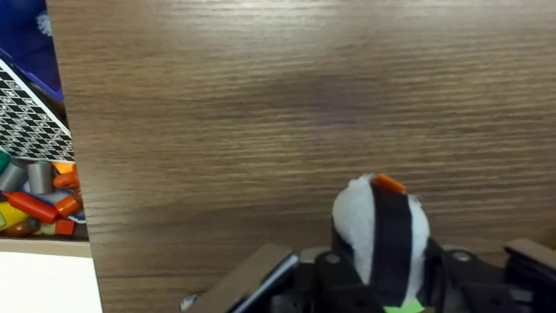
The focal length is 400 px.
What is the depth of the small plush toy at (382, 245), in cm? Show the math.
Actual span ~ 3.6 cm
Edge pixels: (332, 245), (426, 245)
Apparent span = 426 - 332 = 94 px
Depth = focal length * actual span / apparent span = 400 * 3.6 / 94 = 15.3 cm
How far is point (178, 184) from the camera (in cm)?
22.0
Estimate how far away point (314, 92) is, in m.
0.205
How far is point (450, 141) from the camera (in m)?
0.210
